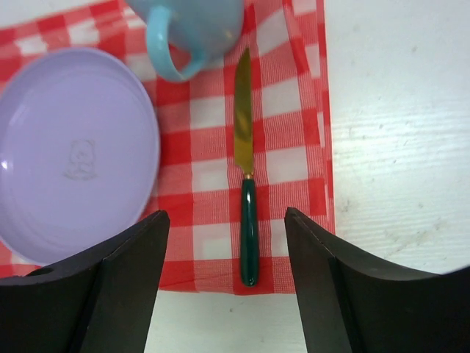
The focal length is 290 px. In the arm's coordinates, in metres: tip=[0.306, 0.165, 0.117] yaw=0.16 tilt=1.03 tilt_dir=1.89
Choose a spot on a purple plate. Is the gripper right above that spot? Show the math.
Purple plate: pixel (73, 154)
Going straight down, the gripper lands at: (255, 216)
Gap right in the picture ≈ -0.179 m
Gap up in the picture ≈ 0.061 m
Picture right, in the arm's axes = (cos(yaw), sin(yaw)) = (cos(0.16), sin(0.16)) = (0.987, 0.159)
Picture up, in the arm's axes = (-sin(yaw), cos(yaw)) = (-0.159, 0.987)
Move = gap right × picture right + gap up × picture up = -0.179 × (0.987, 0.159) + 0.061 × (-0.159, 0.987) = (-0.186, 0.032) m
Target = tip + move = (0.306, 0.165) + (-0.186, 0.032) = (0.120, 0.197) m
Length of the move = √((-0.186)² + 0.032²) = 0.189 m
Lined up (within 0.02 m)? 0.189 ≥ 0.02, so no
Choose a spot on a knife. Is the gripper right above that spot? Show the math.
Knife: pixel (247, 184)
Going straight down, the gripper lands at: (255, 216)
Gap right in the picture ≈ -0.006 m
Gap up in the picture ≈ 0.025 m
Picture right, in the arm's axes = (cos(yaw), sin(yaw)) = (cos(0.16), sin(0.16)) = (0.987, 0.159)
Picture up, in the arm's axes = (-sin(yaw), cos(yaw)) = (-0.159, 0.987)
Move = gap right × picture right + gap up × picture up = -0.006 × (0.987, 0.159) + 0.025 × (-0.159, 0.987) = (-0.010, 0.024) m
Target = tip + move = (0.306, 0.165) + (-0.010, 0.024) = (0.296, 0.189) m
Length of the move = √((-0.010)² + 0.024²) = 0.026 m
Lined up (within 0.02 m)? 0.026 ≥ 0.02, so no
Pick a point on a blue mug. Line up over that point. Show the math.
Blue mug: pixel (191, 30)
Going straight down, the gripper lands at: (255, 216)
Gap right in the picture ≈ -0.031 m
Gap up in the picture ≈ 0.124 m
Picture right, in the arm's axes = (cos(yaw), sin(yaw)) = (cos(0.16), sin(0.16)) = (0.987, 0.159)
Picture up, in the arm's axes = (-sin(yaw), cos(yaw)) = (-0.159, 0.987)
Move = gap right × picture right + gap up × picture up = -0.031 × (0.987, 0.159) + 0.124 × (-0.159, 0.987) = (-0.050, 0.117) m
Target = tip + move = (0.306, 0.165) + (-0.050, 0.117) = (0.256, 0.282) m
Length of the move = √((-0.050)² + 0.117²) = 0.127 m
Already lined up (within 0.02 m)? 0.127 ≥ 0.02, so no
